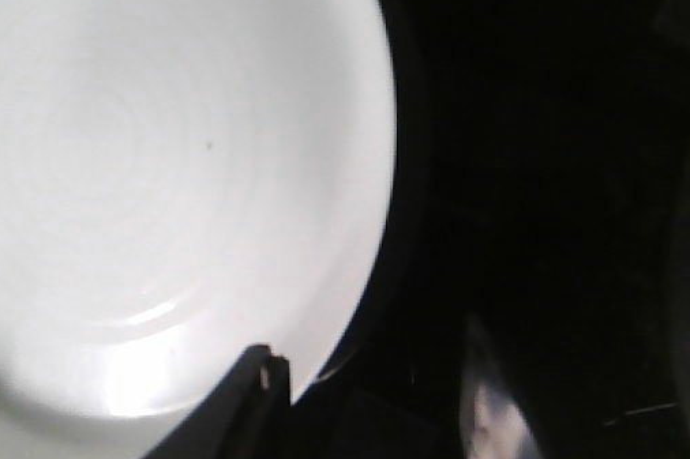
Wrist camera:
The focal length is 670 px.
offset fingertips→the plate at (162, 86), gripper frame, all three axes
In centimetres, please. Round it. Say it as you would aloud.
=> left six centimetres, then up four centimetres, then forward nine centimetres
